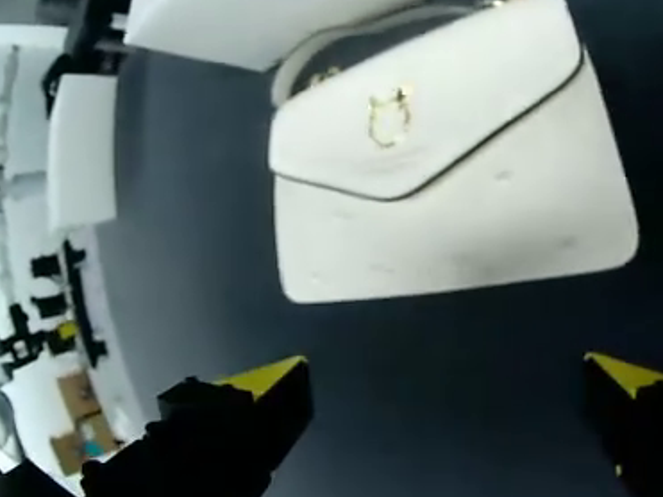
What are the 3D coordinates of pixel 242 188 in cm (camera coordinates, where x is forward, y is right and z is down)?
(37.2, -9.1, -5.7)

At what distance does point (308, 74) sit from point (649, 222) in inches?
10.72

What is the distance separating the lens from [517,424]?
0.213m

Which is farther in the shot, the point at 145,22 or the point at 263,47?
the point at 263,47

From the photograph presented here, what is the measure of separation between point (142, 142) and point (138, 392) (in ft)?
2.200

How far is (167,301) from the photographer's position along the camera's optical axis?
56.6 cm

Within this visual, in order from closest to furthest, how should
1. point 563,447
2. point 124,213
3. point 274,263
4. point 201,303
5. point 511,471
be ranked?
point 563,447 < point 511,471 < point 274,263 < point 201,303 < point 124,213

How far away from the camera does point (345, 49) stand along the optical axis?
26.4 centimetres

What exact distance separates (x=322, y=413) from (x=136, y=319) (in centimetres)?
55.6

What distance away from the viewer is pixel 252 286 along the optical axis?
0.381 metres

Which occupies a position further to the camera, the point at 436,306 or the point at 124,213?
the point at 124,213

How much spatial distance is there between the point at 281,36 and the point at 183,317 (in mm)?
408

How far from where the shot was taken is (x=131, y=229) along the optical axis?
658 mm

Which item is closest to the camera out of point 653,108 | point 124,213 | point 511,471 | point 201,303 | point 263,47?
point 653,108

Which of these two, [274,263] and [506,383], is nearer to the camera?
[506,383]

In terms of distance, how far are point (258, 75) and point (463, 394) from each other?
0.328 metres

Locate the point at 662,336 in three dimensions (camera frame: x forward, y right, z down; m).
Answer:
(0.145, 0.174, 0.054)

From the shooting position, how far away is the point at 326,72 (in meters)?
0.278

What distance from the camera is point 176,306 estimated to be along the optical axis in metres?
0.540

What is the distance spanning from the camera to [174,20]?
0.217 meters

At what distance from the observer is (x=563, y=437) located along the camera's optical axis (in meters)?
0.192

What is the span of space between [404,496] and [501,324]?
208mm

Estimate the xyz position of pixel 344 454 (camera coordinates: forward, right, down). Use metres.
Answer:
(0.338, 0.000, 0.202)
